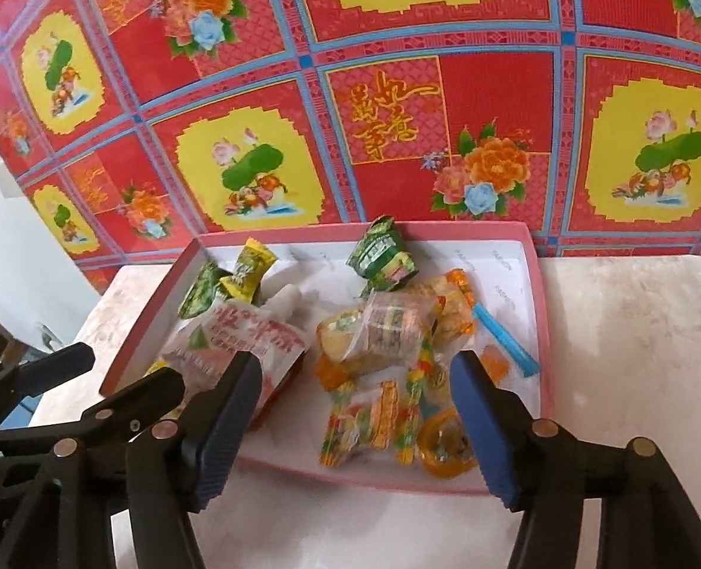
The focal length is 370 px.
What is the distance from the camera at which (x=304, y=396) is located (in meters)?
0.21

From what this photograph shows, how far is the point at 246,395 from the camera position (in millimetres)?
101

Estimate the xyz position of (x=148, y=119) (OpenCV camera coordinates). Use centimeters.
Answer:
(-15.6, -12.4, 22.6)

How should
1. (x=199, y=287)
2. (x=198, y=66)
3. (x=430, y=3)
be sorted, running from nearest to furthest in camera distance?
1. (x=430, y=3)
2. (x=198, y=66)
3. (x=199, y=287)

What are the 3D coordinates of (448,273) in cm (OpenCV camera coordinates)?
(6.4, -0.7, 23.4)

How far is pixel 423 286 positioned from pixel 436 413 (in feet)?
0.28

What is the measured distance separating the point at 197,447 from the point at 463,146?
20.6 cm

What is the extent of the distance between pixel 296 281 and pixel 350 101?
0.471 feet

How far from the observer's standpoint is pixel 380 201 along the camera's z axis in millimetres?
249

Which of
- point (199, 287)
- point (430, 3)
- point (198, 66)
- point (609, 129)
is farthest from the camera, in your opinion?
point (199, 287)

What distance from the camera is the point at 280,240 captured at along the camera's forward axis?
0.962 ft

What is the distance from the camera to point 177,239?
1.072 ft

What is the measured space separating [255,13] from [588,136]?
209mm

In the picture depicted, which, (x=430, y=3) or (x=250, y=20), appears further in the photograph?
(x=250, y=20)

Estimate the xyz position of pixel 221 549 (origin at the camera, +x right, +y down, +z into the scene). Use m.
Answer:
(-0.072, 0.150, 0.154)

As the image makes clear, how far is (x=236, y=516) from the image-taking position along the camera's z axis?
0.17 m

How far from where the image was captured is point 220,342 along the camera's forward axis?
203mm

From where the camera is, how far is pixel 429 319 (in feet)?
0.62

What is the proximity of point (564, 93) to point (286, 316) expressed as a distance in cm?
22.4

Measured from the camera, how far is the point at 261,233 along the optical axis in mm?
293

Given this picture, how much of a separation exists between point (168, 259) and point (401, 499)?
32.2cm

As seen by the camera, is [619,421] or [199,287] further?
[199,287]

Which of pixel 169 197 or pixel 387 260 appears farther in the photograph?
pixel 169 197
